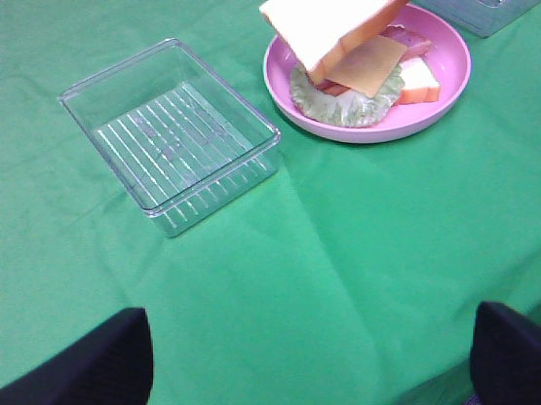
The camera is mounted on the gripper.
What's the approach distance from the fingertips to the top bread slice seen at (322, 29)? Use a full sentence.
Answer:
In the gripper's forward direction, the gap from the tips to the top bread slice seen at (322, 29) measures 0.34 metres.
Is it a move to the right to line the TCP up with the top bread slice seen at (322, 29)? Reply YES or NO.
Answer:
YES
